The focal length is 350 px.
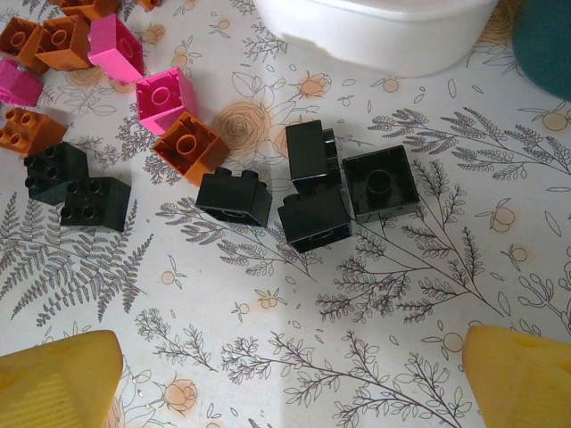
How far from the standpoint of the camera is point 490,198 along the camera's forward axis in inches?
7.16

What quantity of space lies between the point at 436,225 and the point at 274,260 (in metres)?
0.090

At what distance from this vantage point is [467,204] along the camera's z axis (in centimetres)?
18.4

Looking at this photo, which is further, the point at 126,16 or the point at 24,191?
the point at 126,16

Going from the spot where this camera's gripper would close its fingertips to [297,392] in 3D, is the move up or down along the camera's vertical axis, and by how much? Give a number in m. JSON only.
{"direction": "down", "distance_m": 0.056}

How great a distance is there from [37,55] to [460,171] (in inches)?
11.82

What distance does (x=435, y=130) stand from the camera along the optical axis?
0.650ft

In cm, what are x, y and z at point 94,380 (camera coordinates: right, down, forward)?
(-4.6, 4.0, 8.2)

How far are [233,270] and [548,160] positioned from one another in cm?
18.0

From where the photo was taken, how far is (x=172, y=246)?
215 millimetres

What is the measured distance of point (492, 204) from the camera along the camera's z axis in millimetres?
181

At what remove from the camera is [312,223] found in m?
0.166

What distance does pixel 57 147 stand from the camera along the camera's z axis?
22.9 centimetres

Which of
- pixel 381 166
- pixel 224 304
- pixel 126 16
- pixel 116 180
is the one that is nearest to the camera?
pixel 381 166

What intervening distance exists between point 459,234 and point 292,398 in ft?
0.396

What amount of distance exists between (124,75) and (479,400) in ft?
0.903

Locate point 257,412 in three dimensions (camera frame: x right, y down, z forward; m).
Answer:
(-0.016, 0.102, 0.178)

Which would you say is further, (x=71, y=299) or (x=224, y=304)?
(x=71, y=299)

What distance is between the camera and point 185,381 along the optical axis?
0.190 meters

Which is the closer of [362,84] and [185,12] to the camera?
[362,84]

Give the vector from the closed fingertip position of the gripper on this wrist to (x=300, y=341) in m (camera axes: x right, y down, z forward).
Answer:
(0.005, 0.032, 0.090)

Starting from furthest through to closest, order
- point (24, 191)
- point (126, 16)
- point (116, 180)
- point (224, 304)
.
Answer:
point (126, 16) > point (24, 191) > point (116, 180) > point (224, 304)

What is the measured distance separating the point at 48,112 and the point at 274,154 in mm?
191

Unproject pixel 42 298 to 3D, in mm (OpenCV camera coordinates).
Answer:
(-160, 55, 225)

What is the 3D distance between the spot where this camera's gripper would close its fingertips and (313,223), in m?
0.080

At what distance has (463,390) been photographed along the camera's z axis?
16.0cm

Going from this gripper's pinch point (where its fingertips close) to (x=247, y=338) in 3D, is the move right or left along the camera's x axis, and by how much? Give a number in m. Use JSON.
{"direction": "left", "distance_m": 0.023}
